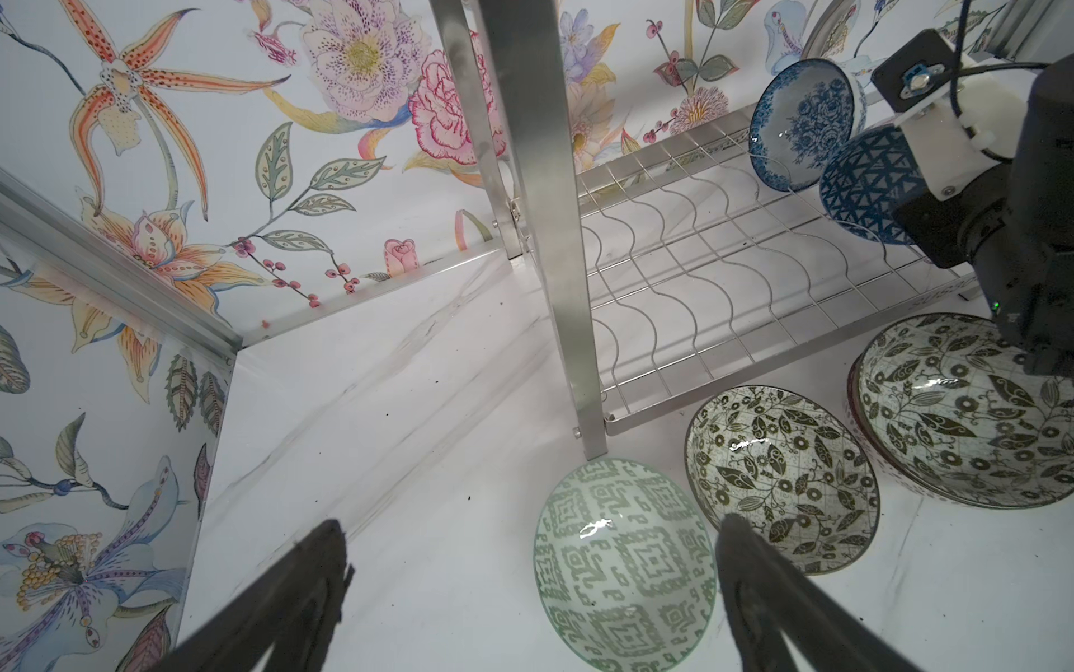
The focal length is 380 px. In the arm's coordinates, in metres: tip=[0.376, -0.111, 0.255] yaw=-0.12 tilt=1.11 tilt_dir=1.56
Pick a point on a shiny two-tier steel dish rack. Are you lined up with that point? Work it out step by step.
Shiny two-tier steel dish rack: at (696, 273)
Where the gripper would land if lowered vertically: (591, 594)
Error right in the picture ≈ 0.134 m
Error up in the picture ≈ 0.253 m
Picture right, in the arm's axes = (cos(yaw), sin(yaw)) = (cos(-0.12), sin(-0.12)) = (0.993, -0.120)
Picture up, in the arm's axes = (-sin(yaw), cos(yaw)) = (0.120, 0.993)
Move = error right × picture right + error up × picture up = 0.134 × (0.993, -0.120) + 0.253 × (0.120, 0.993) = (0.163, 0.235) m
Target = tip + move = (0.376, -0.111) + (0.163, 0.235) = (0.539, 0.124) m
Distance to move = √(0.163² + 0.235²) = 0.286 m
Lined up (within 0.02 m)? 0.286 ≥ 0.02, so no
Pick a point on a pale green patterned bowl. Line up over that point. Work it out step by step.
Pale green patterned bowl: at (625, 570)
Where the gripper would land if lowered vertically: (591, 594)
Error right in the picture ≈ 0.026 m
Error up in the picture ≈ 0.014 m
Picture right, in the arm's axes = (cos(yaw), sin(yaw)) = (cos(-0.12), sin(-0.12)) = (0.993, -0.120)
Picture up, in the arm's axes = (-sin(yaw), cos(yaw)) = (0.120, 0.993)
Move = error right × picture right + error up × picture up = 0.026 × (0.993, -0.120) + 0.014 × (0.120, 0.993) = (0.027, 0.011) m
Target = tip + move = (0.376, -0.111) + (0.027, 0.011) = (0.403, -0.100) m
Distance to move = √(0.027² + 0.011²) = 0.029 m
Lined up before moving (within 0.02 m)? 0.029 ≥ 0.02, so no
